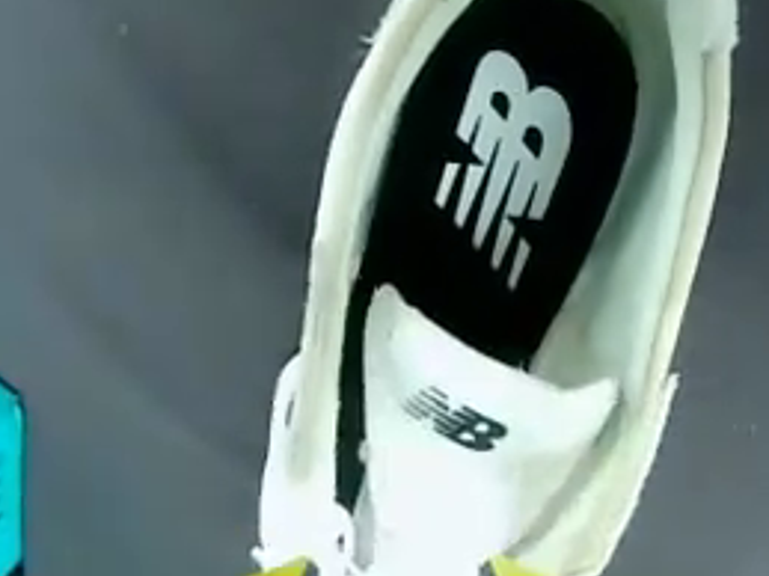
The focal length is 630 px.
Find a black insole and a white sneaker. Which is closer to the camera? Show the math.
Black insole: pixel (512, 138), depth ~ 15.1 cm
White sneaker: pixel (473, 399), depth ~ 11.3 cm
Compare the depths: 11.3 < 15.1
Answer: white sneaker
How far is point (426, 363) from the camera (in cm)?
11.5
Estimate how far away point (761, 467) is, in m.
0.212
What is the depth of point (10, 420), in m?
0.270
